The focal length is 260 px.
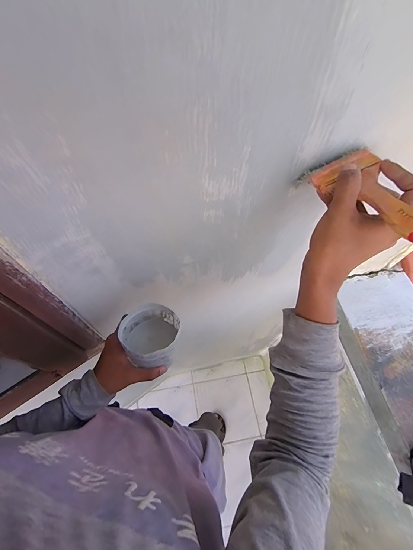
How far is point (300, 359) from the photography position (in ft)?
0.959

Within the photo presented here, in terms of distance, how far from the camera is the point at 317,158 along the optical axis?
31.5cm

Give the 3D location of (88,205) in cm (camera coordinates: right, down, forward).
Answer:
(-13.6, -8.0, 29.7)

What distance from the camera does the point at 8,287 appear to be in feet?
1.089

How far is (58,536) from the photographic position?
0.195 meters

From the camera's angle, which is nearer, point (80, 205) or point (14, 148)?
point (14, 148)

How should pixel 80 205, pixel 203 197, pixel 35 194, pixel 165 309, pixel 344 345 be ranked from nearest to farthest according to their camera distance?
pixel 35 194 < pixel 80 205 < pixel 203 197 < pixel 165 309 < pixel 344 345

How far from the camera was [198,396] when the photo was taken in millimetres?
1376

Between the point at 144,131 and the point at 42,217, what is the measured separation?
147mm

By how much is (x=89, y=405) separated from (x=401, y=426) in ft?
1.962

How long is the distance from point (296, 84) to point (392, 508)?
92.9 cm

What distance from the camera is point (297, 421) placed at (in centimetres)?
29.8

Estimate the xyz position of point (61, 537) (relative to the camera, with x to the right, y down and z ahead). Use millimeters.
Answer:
(-110, 199, 195)

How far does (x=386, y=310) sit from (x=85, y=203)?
27.77 inches

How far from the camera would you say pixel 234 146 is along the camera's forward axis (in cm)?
27.6

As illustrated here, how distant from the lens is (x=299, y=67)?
0.729ft

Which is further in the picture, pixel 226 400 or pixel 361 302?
pixel 226 400

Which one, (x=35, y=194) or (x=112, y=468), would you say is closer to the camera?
(x=35, y=194)

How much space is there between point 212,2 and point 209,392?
4.792ft

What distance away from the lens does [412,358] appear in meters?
0.589

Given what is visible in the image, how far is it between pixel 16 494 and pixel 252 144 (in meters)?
0.390

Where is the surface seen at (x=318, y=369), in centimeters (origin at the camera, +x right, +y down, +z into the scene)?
(12.2, 10.3, 28.1)

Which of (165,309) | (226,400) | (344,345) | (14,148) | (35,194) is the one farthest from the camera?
(226,400)
